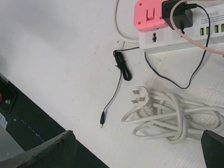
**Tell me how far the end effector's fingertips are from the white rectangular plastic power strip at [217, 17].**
261 mm.

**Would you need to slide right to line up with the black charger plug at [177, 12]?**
Yep.

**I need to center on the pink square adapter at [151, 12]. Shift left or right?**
Right.

